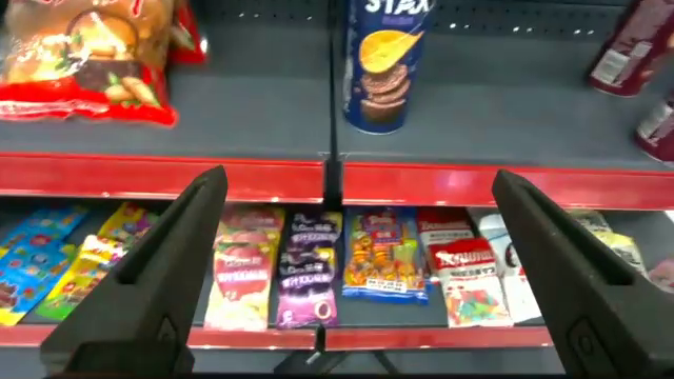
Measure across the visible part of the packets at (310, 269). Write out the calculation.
Real size ≈ 12.0 cm
Endpoints: (278, 267), (338, 271)
Size in pixels = √((338 − 278)² + (271 − 267)²) = 60 px
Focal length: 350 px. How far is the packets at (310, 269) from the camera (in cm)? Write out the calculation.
Distance from the camera = focal length × real size ÷ size in pixels = 350 × 12.0 ÷ 60 = 70.0 cm
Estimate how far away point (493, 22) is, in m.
0.526
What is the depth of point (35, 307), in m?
0.657
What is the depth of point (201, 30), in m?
0.440
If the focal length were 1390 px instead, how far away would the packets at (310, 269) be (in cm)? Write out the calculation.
Distance from the camera = focal length × real size ÷ size in pixels = 1390 × 12.0 ÷ 60 = 278.0 cm
